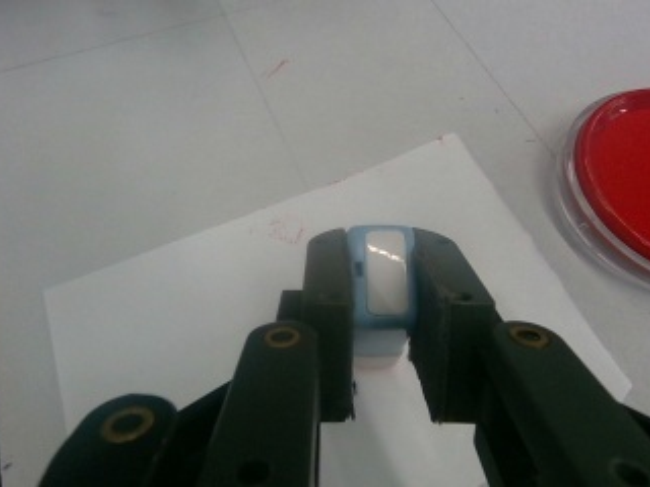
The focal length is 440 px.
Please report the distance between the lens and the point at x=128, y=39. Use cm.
19.0
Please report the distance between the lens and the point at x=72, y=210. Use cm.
15.4
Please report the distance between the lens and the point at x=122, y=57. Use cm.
18.5
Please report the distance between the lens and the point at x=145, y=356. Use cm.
13.2
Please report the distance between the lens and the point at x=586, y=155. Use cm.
14.6
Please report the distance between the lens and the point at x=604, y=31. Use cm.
19.4
